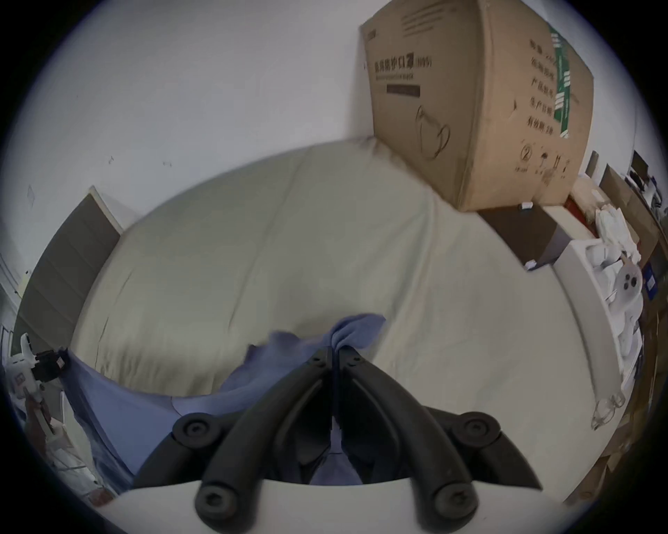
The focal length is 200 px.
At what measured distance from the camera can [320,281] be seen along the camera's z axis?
27.3 centimetres

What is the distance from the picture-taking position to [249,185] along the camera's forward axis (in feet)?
1.754

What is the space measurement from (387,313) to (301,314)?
0.354 ft

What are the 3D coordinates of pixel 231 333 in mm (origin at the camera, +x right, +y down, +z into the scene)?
(-140, 91, 239)

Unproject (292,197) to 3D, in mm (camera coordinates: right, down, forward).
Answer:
(-95, -161, 431)

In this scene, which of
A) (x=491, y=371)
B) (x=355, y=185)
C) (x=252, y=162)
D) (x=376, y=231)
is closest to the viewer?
(x=491, y=371)

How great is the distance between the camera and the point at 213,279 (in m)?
0.308

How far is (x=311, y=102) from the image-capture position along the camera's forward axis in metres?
0.589

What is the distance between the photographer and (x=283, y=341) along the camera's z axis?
0.716 feet

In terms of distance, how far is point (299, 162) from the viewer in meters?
0.584

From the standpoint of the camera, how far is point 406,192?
0.389 meters

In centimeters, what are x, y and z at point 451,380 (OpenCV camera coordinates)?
(12.8, 12.3, 16.8)

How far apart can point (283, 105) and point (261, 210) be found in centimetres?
51.8

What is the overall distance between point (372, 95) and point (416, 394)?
0.905 m

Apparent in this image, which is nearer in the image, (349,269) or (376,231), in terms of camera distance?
(349,269)

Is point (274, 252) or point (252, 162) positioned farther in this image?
point (252, 162)

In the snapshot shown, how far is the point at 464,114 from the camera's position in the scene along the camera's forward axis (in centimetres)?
21.8

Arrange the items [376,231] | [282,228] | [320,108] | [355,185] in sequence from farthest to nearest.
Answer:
[320,108]
[355,185]
[282,228]
[376,231]

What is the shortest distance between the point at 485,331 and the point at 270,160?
0.806 meters

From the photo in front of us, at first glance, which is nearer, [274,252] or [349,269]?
[349,269]

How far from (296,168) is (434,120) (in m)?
0.406

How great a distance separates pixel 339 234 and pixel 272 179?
0.342 metres

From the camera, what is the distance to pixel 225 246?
1.181 ft
